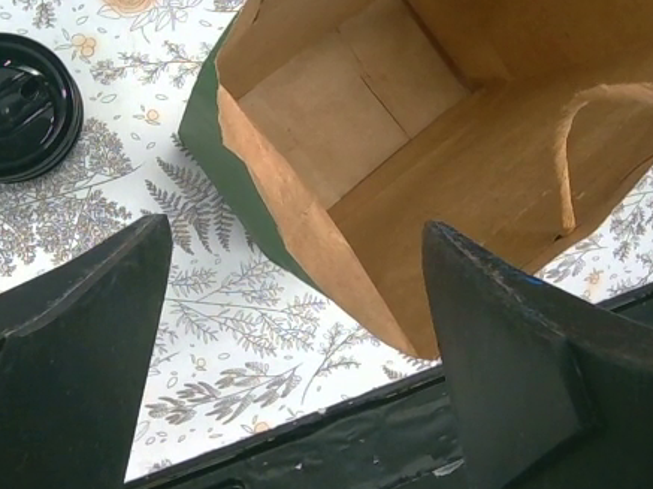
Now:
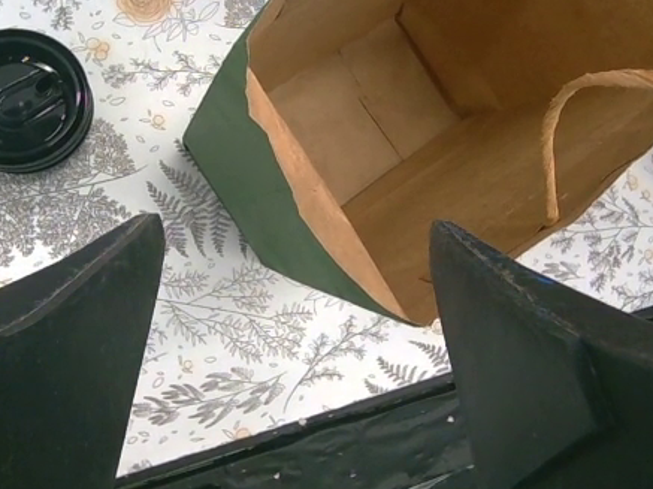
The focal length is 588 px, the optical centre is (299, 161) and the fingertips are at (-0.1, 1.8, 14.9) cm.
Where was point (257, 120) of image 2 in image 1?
[233, 148]
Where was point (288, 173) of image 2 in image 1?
[272, 202]
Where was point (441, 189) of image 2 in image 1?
[450, 176]
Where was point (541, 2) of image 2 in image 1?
out of view
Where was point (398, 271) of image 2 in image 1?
[403, 280]
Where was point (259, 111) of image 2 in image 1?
[236, 135]
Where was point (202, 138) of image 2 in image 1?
[194, 138]
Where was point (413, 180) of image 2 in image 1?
[421, 163]
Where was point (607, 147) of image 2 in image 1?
[627, 134]
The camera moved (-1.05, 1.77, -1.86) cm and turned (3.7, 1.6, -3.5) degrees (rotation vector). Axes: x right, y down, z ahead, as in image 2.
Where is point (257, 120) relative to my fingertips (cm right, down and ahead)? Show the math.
Match in image 1: (233, 148)
Lens distortion: small
Corrected for the turn = (233, 148) rotated by (-3.7, -1.6, 3.5) degrees = (216, 181)
Disparity in y = 181 − 120 = 61 px
Pixels from centre = 181 − 161 = 20 px
Depth = (focal length × move down − pixels from centre × move ahead) ÷ disparity = (588 × 1.77 − 20 × (-1.86)) ÷ 61 = (1040.76 − (-37.2)) ÷ 61 = 1077.96 ÷ 61 = 17.7 cm
Right of the camera = (x − centre x) × depth ÷ focal length = (257 − 299) × 17.7 ÷ 588 = -1.3 cm
Down from the camera = (y − centre y) × depth ÷ focal length = (120 − 161) × 17.7 ÷ 588 = -1.2 cm
Offset = (right, down, depth) − fingertips = (-1.3, -1.2, 17.7) − (-0.1, 1.8, 14.9) = (-1.2, -3.0, 2.8) cm
Between the fingers? no
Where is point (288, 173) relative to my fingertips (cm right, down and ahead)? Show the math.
Match in image 1: (272, 202)
Lens distortion: small
Corrected for the turn = (272, 202) rotated by (-3.7, -1.6, 3.5) degrees = (252, 238)
Disparity in y = 238 − 173 = 65 px
Pixels from centre = 238 − 161 = 77 px
Depth = (focal length × move down − pixels from centre × move ahead) ÷ disparity = (588 × 1.77 − 77 × (-1.86)) ÷ 65 = (1040.76 − (-143.22)) ÷ 65 = 1183.98 ÷ 65 = 18.2 cm
Right of the camera = (x − centre x) × depth ÷ focal length = (288 − 299) × 18.2 ÷ 588 = -0.3 cm
Down from the camera = (y − centre y) × depth ÷ focal length = (173 − 161) × 18.2 ÷ 588 = 0.4 cm
Offset = (right, down, depth) − fingertips = (-0.3, 0.4, 18.2) − (-0.1, 1.8, 14.9) = (-0.2, -1.4, 3.3) cm
Between the fingers? no
